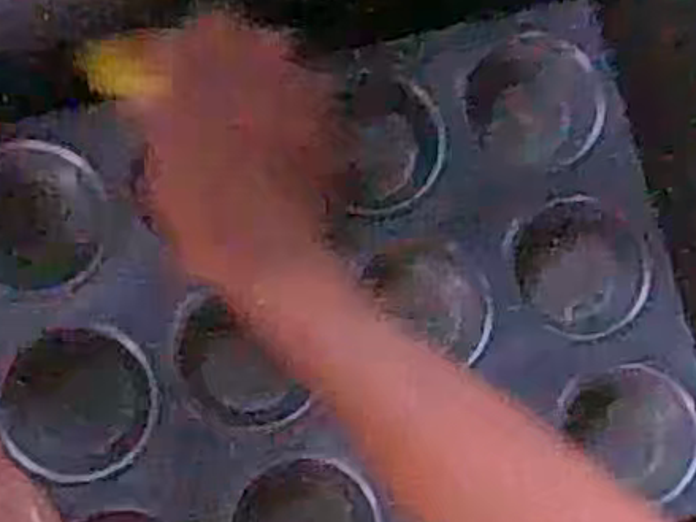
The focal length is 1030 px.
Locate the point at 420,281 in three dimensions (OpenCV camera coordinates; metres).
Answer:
(0.035, 0.011, 0.496)

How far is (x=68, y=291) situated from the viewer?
476mm

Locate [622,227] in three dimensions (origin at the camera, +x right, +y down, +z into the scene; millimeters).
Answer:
(136, -16, 510)

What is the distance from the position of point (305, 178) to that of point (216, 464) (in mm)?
139

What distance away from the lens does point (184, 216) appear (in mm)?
481

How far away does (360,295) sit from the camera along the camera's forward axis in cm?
48.4

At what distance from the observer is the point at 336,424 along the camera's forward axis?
1.555 feet

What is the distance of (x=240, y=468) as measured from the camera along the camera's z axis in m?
0.474

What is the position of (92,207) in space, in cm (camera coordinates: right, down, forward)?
(-11.7, -2.4, 47.9)

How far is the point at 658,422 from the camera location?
501 mm

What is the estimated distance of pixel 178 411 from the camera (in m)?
0.478

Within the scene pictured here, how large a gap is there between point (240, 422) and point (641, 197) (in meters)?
0.223

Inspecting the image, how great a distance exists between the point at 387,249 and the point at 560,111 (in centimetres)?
11.3

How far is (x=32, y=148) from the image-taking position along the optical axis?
1.553 ft

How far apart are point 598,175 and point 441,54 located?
0.098 metres

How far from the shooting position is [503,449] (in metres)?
0.370

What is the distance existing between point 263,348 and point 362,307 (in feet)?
0.163

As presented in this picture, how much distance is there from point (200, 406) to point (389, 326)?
0.313 feet
